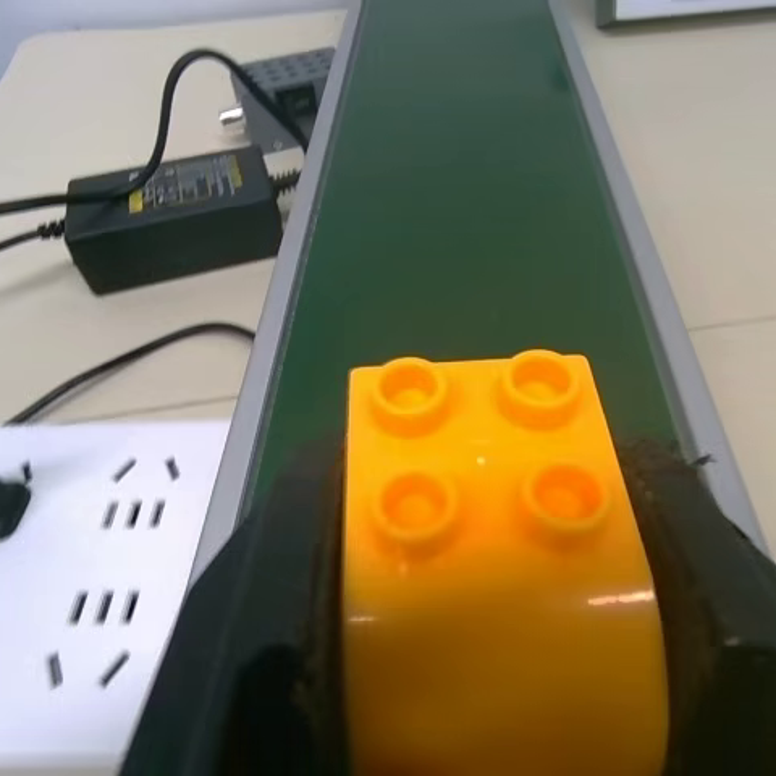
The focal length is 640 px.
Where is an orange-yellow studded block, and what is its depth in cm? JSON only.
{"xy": [497, 550], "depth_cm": 6.6}
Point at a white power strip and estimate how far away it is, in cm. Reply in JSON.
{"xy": [25, 615], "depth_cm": 17.2}
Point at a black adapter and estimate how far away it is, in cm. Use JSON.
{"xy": [172, 228], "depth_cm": 28.8}
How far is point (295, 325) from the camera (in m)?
0.16
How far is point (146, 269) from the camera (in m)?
0.30
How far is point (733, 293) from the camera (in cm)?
27.4
